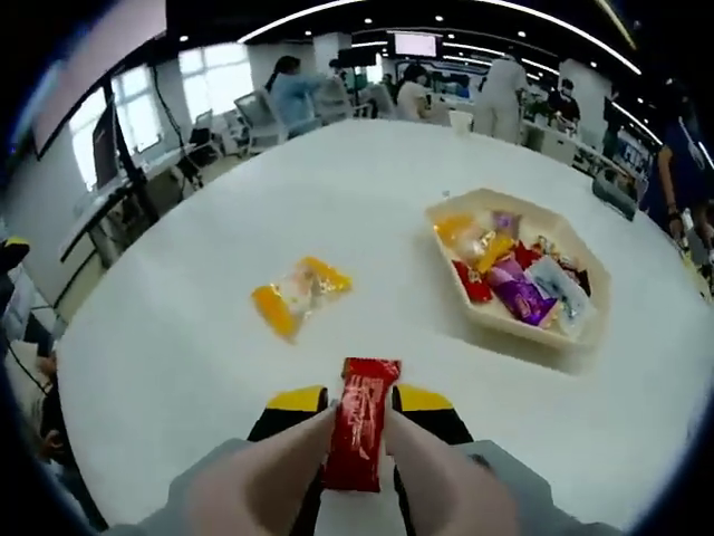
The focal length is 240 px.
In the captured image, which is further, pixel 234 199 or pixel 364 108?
pixel 364 108

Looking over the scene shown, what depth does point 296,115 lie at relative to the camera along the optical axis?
137.7 cm

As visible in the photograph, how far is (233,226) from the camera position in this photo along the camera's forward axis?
0.279m

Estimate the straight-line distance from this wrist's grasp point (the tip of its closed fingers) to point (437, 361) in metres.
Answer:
0.045

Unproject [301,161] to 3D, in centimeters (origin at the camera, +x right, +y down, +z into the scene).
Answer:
(-12.3, -23.9, 43.9)

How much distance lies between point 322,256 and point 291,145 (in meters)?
0.496

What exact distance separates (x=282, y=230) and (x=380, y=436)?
9.11 inches

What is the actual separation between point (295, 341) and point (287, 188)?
26.9cm

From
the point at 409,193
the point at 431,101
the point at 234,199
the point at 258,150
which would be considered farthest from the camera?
the point at 431,101

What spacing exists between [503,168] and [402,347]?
0.465m

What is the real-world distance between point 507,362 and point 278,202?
32.7cm

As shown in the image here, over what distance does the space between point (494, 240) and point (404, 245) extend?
89 mm

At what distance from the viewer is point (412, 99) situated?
1.632 metres

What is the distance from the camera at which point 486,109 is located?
4.635 feet

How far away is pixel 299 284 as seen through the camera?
17.8 cm

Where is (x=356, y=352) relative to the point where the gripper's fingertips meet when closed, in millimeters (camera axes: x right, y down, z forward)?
(-14, -4, 28)

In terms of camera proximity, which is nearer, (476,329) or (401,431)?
(401,431)

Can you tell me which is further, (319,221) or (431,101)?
(431,101)

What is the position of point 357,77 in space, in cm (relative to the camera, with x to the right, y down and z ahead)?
(-5.1, -295.3, 258.6)

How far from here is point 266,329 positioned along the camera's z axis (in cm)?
16.9

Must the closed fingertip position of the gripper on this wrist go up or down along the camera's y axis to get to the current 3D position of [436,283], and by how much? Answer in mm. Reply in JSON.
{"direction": "up", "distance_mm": 50}

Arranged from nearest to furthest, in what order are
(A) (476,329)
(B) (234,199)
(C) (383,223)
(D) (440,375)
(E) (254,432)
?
1. (E) (254,432)
2. (D) (440,375)
3. (A) (476,329)
4. (C) (383,223)
5. (B) (234,199)

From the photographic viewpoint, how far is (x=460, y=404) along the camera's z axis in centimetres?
12.4

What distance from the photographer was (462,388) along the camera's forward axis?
5.17 inches

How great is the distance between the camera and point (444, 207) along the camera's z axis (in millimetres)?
221

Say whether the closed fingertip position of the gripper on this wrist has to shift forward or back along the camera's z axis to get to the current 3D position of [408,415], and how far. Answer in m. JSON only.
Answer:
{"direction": "back", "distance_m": 0.048}

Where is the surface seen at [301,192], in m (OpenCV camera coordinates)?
(-0.088, -0.124, 0.327)
